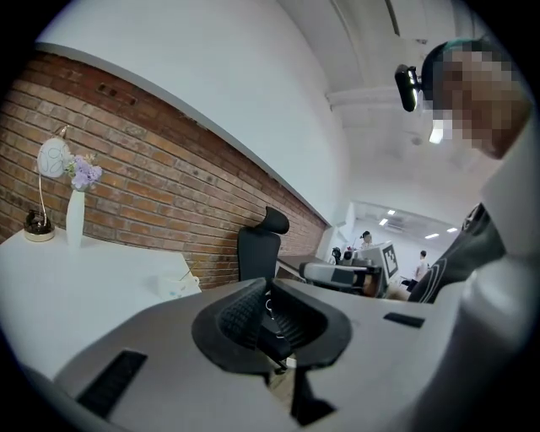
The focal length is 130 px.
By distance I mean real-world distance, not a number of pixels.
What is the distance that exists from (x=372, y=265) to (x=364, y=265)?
1.5cm

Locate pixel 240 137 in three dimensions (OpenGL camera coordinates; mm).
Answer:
(-159, 415, -600)

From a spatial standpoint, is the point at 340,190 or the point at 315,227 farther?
the point at 340,190

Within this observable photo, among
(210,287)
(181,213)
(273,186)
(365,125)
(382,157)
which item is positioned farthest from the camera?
(382,157)

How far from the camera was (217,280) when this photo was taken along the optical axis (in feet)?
2.85

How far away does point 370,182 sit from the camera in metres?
2.31

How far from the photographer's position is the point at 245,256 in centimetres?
81.6

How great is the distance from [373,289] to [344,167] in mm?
2842

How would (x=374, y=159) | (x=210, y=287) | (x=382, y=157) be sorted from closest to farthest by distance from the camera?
(x=210, y=287)
(x=382, y=157)
(x=374, y=159)

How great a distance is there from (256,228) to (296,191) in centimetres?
51.7

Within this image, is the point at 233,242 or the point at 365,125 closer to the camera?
the point at 233,242

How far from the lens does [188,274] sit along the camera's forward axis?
0.48m

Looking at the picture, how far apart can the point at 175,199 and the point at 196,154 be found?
259 mm

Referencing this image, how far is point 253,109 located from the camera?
604 mm

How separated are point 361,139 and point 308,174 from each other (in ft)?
6.28

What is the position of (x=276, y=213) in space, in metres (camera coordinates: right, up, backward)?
(0.046, 0.020, -0.951)

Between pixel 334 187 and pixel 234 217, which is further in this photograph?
pixel 334 187

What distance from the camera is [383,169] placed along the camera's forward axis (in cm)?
218.9

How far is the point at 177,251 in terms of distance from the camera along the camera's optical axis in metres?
0.62

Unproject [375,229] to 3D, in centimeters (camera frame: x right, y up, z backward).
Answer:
(521.2, -66.7, -528.6)

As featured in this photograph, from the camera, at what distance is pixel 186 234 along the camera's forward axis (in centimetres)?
64.5

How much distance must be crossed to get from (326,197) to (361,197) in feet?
4.11

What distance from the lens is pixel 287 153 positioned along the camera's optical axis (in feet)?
3.00
